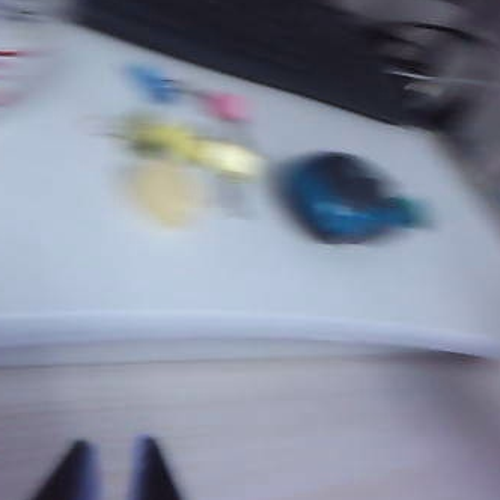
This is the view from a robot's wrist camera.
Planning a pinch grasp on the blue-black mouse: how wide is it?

6.5 cm

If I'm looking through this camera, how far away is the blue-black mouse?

36.8 cm

